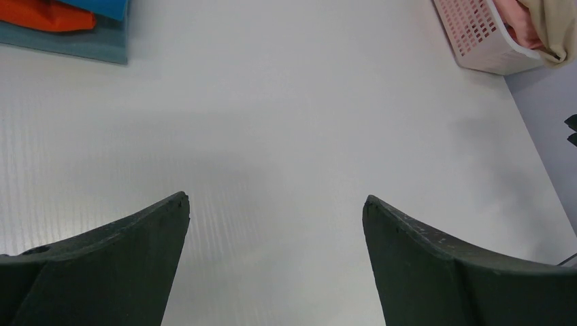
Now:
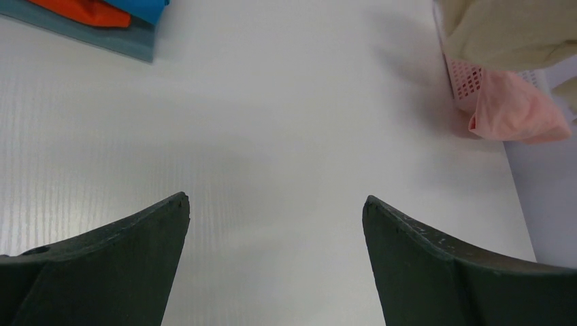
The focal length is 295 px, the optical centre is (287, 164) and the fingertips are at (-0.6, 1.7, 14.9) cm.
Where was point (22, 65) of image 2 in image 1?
out of view
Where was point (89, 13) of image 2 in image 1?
[48, 19]
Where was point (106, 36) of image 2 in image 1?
[71, 42]
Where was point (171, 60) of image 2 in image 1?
[146, 60]
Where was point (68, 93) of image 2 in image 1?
[40, 109]
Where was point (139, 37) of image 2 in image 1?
[108, 38]
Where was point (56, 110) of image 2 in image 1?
[30, 128]
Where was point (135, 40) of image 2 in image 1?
[103, 42]
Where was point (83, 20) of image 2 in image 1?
[43, 27]
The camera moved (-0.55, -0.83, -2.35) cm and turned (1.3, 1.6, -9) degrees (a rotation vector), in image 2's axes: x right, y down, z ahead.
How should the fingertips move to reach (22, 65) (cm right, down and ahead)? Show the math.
Match in image 1: out of view, so can't triangulate
Depth ~ 24.0 cm
Right of the camera ~ -21.9 cm
Down from the camera ~ -8.2 cm
Offset = (right, down, depth) - fingertips = (-21.9, -8.2, 24.0) - (-0.6, 1.7, 14.9) = (-21.3, -9.9, 9.1) cm
Between the fingers? no
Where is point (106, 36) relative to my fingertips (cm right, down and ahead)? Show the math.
Match in image 1: (71, 42)
Lens distortion: small
Without the rotation = (71, 42) rotated by (-1.3, -1.6, 9) degrees = (82, 14)
Parallax in x = 82 - 106 = -24 px
Pixels from centre = 82 - 287 = -205 px
Depth = (focal length * move right - pixels from centre * move ahead) / parallax = (295 * (-0.55) - (-205) * (-2.35)) / (-24) = (-162.25 - 481.75) / (-24) = -644 / (-24) = 26.8 cm
Right of the camera ~ -16.7 cm
Down from the camera ~ -11.9 cm
Offset = (right, down, depth) - fingertips = (-16.7, -11.9, 26.8) - (-0.6, 1.7, 14.9) = (-16.1, -13.6, 11.9) cm
Between the fingers? no
